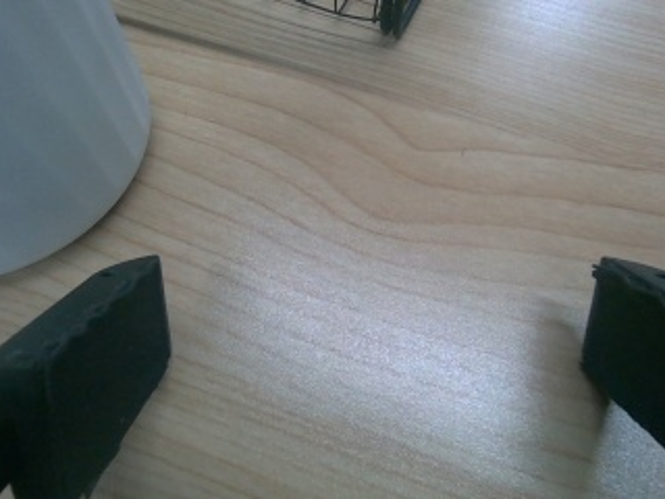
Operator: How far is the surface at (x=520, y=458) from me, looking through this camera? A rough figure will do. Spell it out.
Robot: nine centimetres
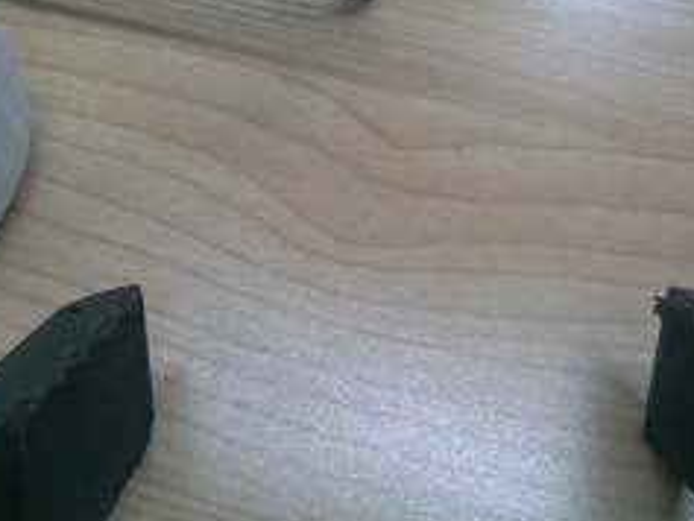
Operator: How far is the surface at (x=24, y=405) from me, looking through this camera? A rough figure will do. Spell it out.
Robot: six centimetres
